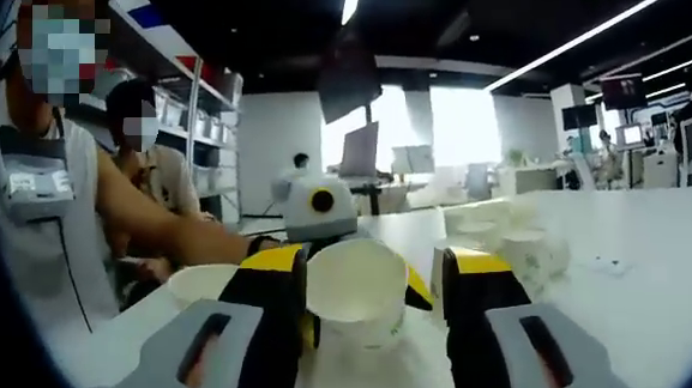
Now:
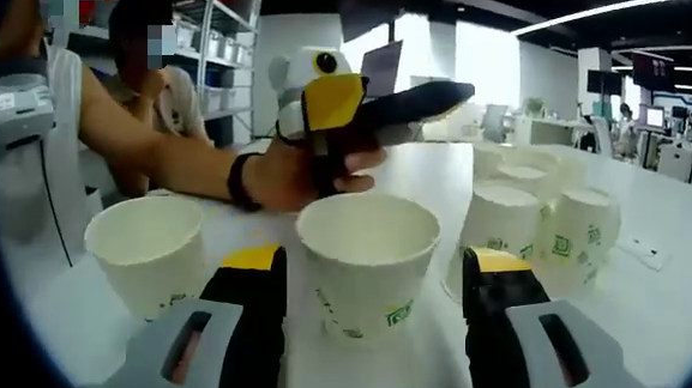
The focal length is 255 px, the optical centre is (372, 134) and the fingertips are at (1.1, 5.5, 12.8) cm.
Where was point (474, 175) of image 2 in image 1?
[446, 235]
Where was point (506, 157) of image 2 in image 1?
[468, 216]
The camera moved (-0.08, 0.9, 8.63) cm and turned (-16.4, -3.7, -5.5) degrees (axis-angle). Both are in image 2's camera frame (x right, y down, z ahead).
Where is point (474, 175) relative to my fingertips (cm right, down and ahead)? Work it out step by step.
Same point in image 1: (446, 235)
Lens distortion: small
Without the rotation = (446, 235) rotated by (16.4, 3.7, 5.5) degrees = (452, 165)
Parallax in x = 452 - 474 = -22 px
Pixels from centre = 452 - 372 = 80 px
Depth = (focal length · move right - pixels from centre · move ahead) / parallax = (255 · (-0.08) - 80 · 8.63) / (-22) = (-20.4 - 690.4) / (-22) = -710.8 / (-22) = 32.3 cm
Right of the camera ≈ 13.8 cm
Down from the camera ≈ 5.6 cm
From the fingertips = (right, down, depth) - fingertips = (13.8, 5.6, 32.3) - (1.1, 5.5, 12.8) = (12.7, 0.1, 19.5) cm
Between the fingers? no
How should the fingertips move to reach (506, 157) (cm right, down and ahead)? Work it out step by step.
Same point in image 1: (468, 216)
Lens distortion: too large to triangulate
Depth by eye ≈ 28.5 cm
Right of the camera ≈ 16.7 cm
Down from the camera ≈ 2.9 cm
From the fingertips = (right, down, depth) - fingertips = (16.7, 2.9, 28.5) - (1.1, 5.5, 12.8) = (15.6, -2.6, 15.7) cm
Between the fingers? no
